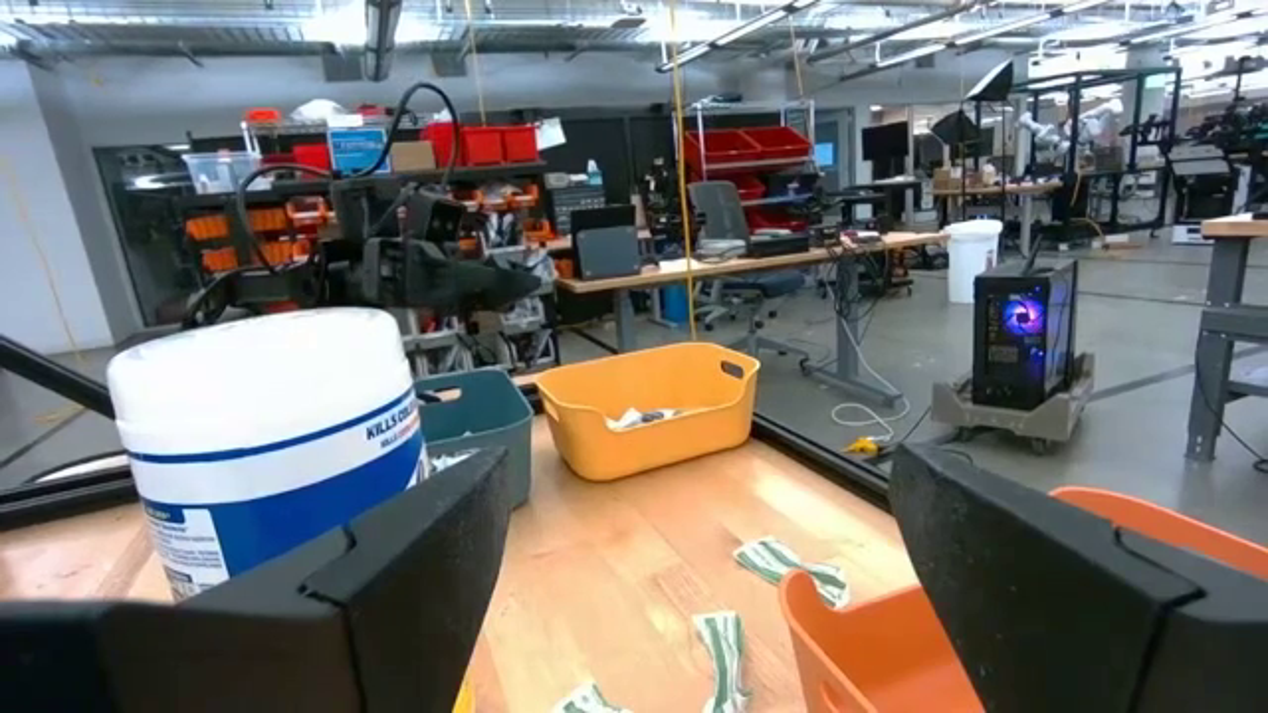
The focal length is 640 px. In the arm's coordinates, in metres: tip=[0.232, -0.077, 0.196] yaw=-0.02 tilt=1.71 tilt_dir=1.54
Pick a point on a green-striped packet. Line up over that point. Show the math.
Green-striped packet: at (763, 555)
Where the gripper would land: below the picture
Offset right in the picture ~ 0.056 m
Offset up in the picture ~ 0.297 m
Picture right, in the arm's axes = (cos(yaw), sin(yaw)) = (cos(-0.02), sin(-0.02)) = (1.000, -0.020)
Picture up, in the arm's axes = (-sin(yaw), cos(yaw)) = (0.020, 1.000)
Move = offset right * picture right + offset up * picture up = 0.056 * (1.000, -0.020) + 0.297 * (0.020, 1.000) = (0.062, 0.296) m
Target = tip + move = (0.232, -0.077) + (0.062, 0.296) = (0.294, 0.219) m
Length of the move = sqrt(0.062**2 + 0.296**2) = 0.302 m
Lined up before the move (within 0.02 m)? 0.302 >= 0.02, so no
